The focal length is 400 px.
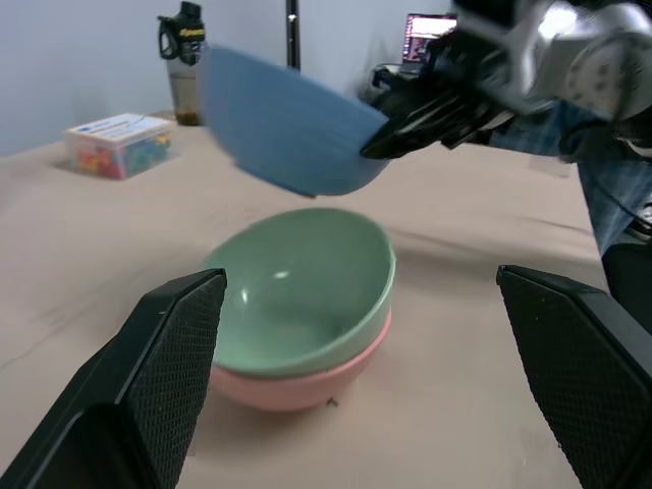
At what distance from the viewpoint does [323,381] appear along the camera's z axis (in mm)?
207

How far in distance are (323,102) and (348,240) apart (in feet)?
0.309

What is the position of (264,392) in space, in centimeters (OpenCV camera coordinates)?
(-3.2, 7.5, 20.8)

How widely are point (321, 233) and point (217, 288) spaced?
0.195 metres

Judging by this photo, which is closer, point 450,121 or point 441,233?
point 450,121

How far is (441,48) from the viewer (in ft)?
0.811

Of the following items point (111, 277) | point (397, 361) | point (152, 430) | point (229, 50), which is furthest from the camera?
point (111, 277)

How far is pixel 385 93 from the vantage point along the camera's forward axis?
259 mm

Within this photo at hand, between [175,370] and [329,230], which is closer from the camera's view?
[175,370]

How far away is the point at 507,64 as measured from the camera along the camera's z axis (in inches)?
9.38

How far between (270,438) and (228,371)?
58 mm

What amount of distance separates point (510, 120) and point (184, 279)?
253mm

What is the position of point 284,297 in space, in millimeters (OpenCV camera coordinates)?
(-31, 37, 301)

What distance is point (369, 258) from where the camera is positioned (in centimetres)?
26.0

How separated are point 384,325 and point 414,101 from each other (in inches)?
5.36

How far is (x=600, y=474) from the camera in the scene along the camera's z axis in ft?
0.210

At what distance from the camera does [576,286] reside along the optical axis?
0.076 metres

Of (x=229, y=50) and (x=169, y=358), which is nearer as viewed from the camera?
(x=169, y=358)

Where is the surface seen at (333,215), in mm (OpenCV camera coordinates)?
(5, -22, 276)

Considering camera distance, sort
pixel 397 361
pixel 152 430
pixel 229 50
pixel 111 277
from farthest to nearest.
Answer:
pixel 111 277, pixel 397 361, pixel 229 50, pixel 152 430

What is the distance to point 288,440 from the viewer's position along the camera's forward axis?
0.763 feet

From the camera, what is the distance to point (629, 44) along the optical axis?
24.6 centimetres

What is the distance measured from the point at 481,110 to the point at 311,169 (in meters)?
0.113
